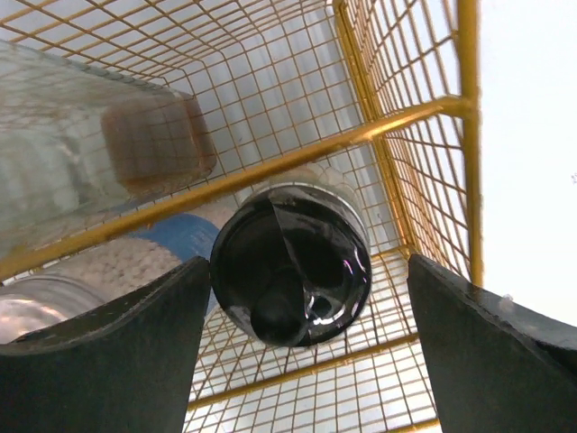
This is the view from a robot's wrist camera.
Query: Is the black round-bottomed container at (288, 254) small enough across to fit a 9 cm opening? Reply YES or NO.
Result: YES
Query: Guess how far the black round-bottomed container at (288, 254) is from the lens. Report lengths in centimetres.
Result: 12.9
